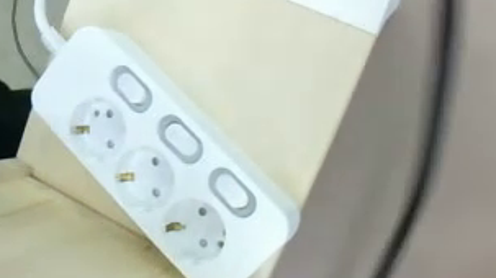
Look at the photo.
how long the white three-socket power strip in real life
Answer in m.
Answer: 0.181 metres
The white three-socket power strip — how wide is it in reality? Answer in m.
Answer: 0.075 metres
